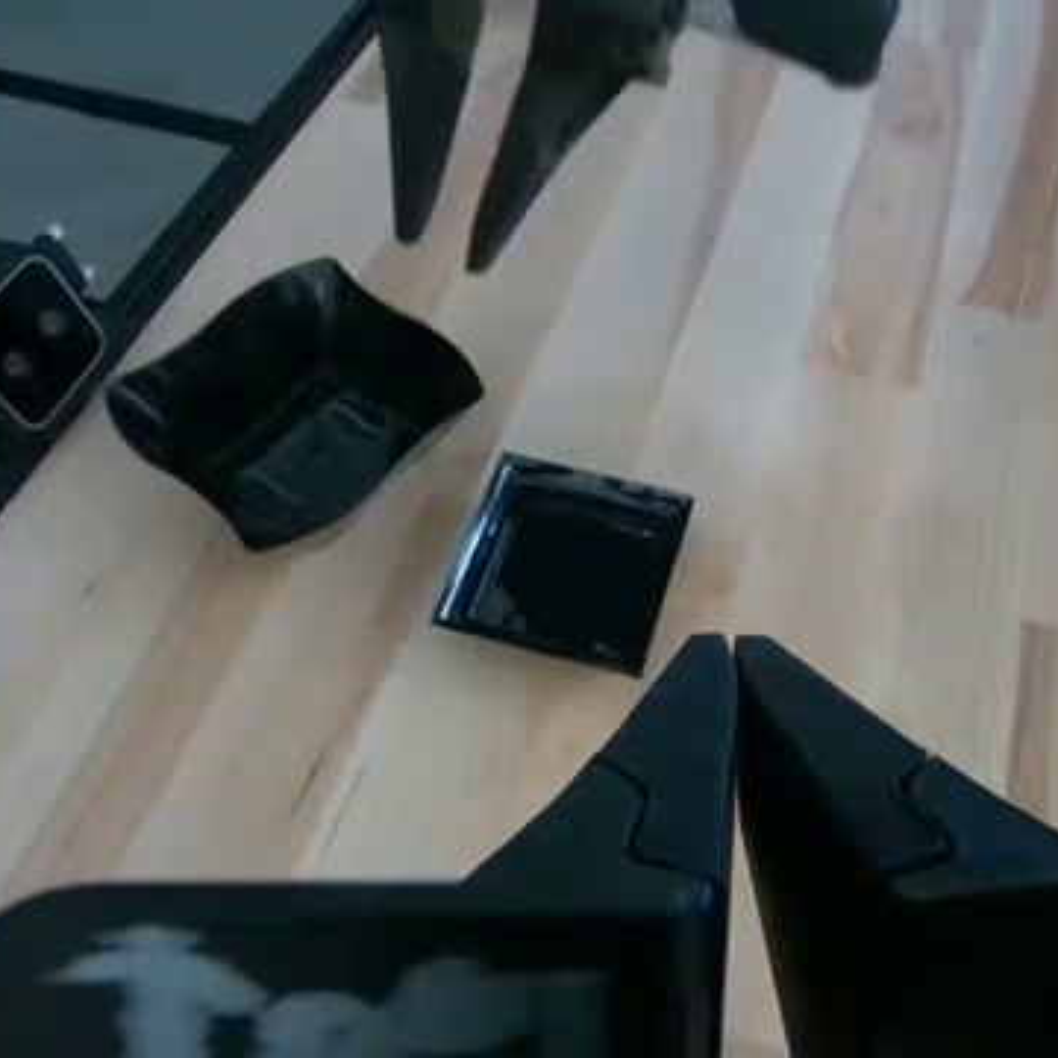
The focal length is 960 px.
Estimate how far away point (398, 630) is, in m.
0.283
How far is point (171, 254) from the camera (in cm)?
36.2
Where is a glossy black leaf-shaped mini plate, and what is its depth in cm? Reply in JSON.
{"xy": [286, 409], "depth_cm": 32.2}
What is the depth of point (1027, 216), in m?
0.389
